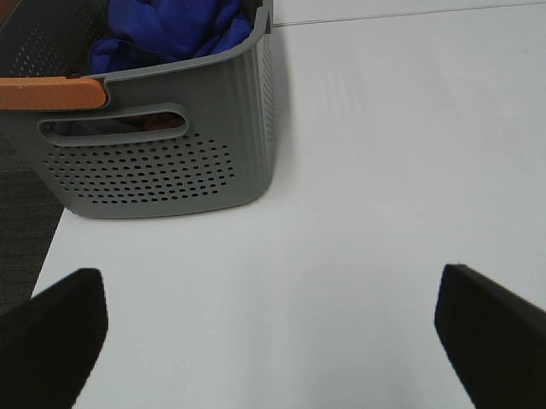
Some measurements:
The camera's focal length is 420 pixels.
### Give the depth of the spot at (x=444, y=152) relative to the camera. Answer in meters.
about 0.478 meters

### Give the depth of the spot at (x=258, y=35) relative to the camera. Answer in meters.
about 0.317 meters

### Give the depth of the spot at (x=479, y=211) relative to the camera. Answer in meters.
about 0.424 meters

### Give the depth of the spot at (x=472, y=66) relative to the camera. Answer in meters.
about 0.572 meters

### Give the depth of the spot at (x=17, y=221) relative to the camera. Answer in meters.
about 1.447 meters

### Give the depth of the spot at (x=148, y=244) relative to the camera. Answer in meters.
about 0.435 meters

